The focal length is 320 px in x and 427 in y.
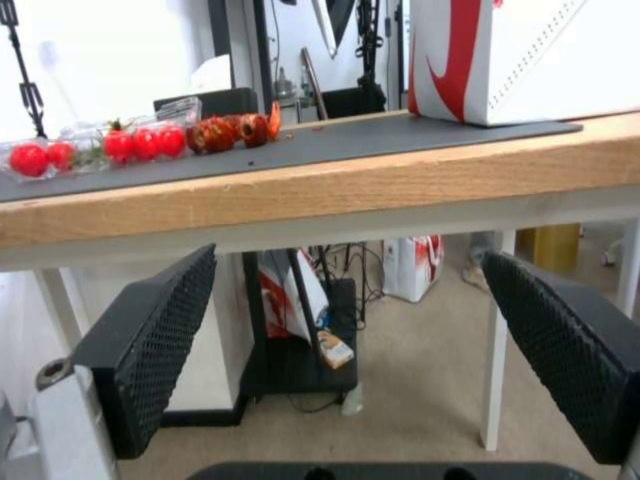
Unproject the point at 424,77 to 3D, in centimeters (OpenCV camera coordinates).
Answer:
(12.7, -15.1, 39.9)

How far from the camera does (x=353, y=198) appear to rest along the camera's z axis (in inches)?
8.06

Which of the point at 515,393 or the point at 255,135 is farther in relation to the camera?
the point at 515,393

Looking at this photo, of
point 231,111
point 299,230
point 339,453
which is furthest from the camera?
point 339,453

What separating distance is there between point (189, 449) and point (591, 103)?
1.219 m

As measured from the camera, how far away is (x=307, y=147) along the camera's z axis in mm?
317

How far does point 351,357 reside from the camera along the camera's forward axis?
1209mm

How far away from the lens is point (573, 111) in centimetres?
24.7

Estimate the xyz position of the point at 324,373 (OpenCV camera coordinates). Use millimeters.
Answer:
(11, 364, 1185)

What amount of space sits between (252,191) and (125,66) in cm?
88.2

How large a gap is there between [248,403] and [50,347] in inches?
27.06

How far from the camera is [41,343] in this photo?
3.600 ft

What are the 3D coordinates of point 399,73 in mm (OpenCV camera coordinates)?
(588, -941, 2431)

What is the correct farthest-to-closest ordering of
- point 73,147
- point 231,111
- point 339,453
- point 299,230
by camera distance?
1. point 339,453
2. point 231,111
3. point 73,147
4. point 299,230

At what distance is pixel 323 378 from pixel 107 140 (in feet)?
3.139

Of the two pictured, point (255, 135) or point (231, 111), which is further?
point (231, 111)

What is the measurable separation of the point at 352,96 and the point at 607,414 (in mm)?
2776

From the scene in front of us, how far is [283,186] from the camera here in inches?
8.16

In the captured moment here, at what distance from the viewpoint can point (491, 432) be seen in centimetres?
95.2

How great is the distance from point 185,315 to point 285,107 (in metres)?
1.893

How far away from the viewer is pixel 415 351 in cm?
135.6

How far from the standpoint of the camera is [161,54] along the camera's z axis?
33.58 inches

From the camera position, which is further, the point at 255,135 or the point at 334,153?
the point at 255,135
